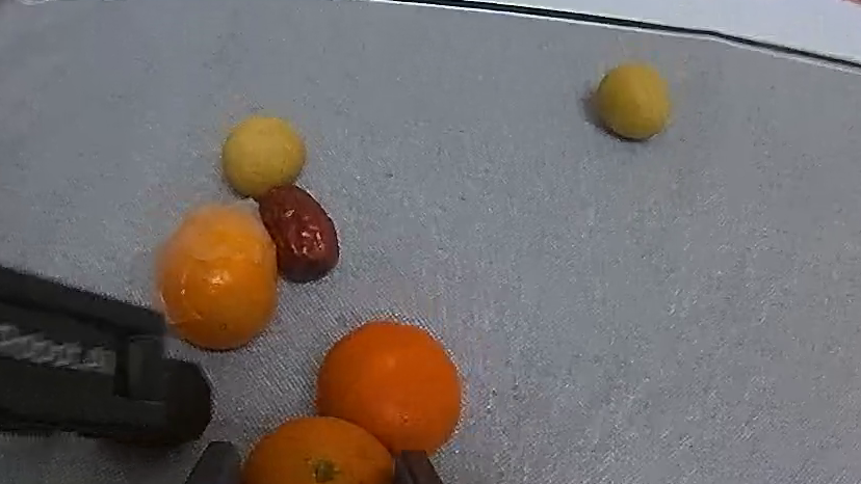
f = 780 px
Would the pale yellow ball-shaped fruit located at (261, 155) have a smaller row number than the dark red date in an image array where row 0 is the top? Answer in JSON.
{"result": "yes"}
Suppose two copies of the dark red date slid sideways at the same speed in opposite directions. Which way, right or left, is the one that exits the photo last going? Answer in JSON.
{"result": "right"}
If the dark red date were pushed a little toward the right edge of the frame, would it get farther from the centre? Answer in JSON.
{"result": "no"}
